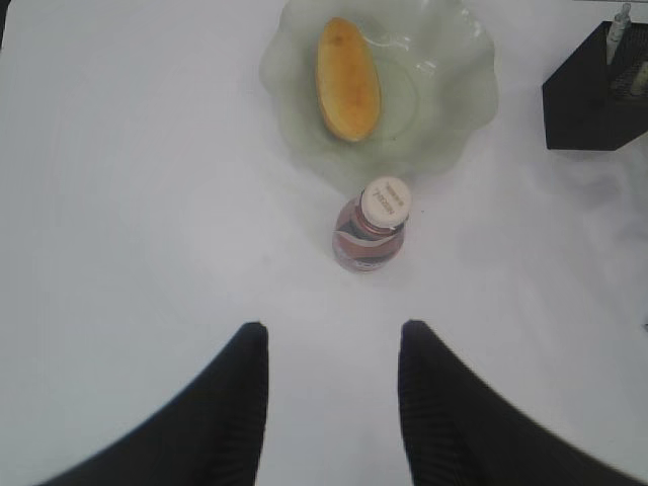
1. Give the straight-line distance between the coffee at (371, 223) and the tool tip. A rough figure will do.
8 inches.
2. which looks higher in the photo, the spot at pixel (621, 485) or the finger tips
The finger tips.
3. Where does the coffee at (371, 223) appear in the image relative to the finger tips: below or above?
Above.
